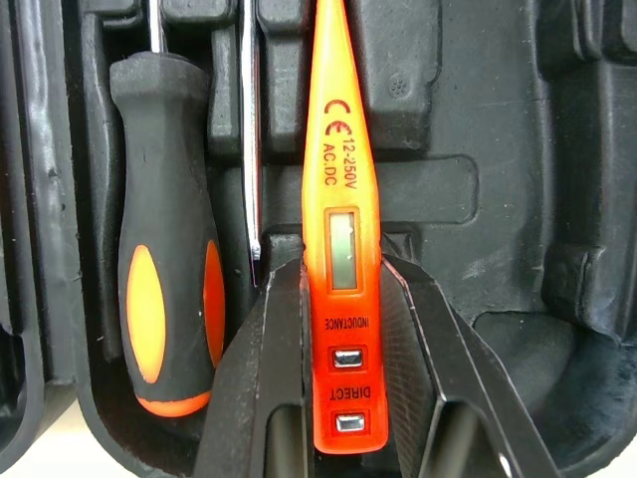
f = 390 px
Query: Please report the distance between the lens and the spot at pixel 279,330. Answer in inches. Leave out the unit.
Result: 2.6
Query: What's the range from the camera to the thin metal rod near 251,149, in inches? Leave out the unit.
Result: 3.9
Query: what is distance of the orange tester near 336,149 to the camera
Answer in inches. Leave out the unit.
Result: 3.5
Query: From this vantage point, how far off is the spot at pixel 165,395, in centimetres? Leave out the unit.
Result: 9.2
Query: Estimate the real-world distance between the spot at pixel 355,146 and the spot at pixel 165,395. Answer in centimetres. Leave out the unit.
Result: 7.3
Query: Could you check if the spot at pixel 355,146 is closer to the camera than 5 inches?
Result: yes
